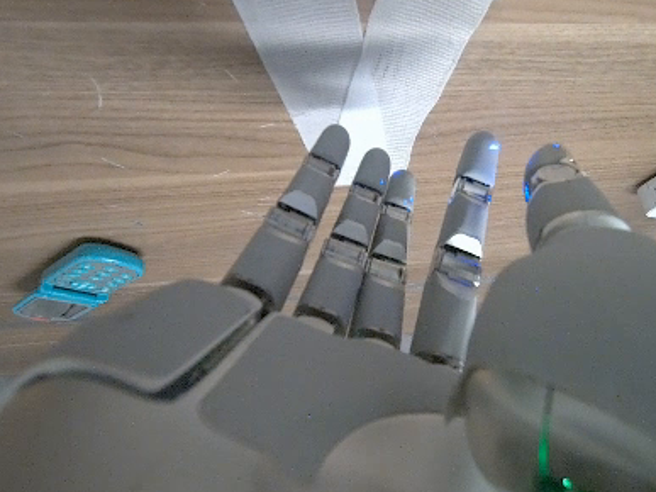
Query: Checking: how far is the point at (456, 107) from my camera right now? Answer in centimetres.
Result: 22.4 centimetres
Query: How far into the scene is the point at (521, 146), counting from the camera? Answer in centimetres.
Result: 25.4 centimetres
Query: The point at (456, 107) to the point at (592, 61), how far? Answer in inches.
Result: 3.1 inches
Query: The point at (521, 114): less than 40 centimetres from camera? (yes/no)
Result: yes
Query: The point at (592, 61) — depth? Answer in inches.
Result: 7.6 inches
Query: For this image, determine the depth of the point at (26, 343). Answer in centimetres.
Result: 61.6 centimetres
